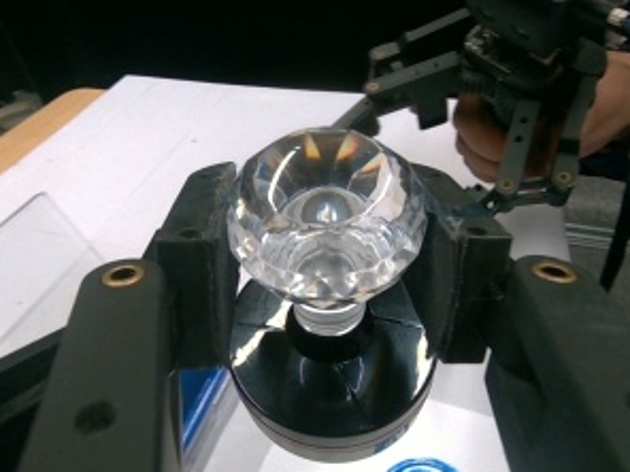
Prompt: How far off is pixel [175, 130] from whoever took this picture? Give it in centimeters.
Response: 47.3 cm

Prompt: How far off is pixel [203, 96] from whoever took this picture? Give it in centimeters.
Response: 52.7 cm

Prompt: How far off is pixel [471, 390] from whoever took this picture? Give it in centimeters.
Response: 25.3 cm

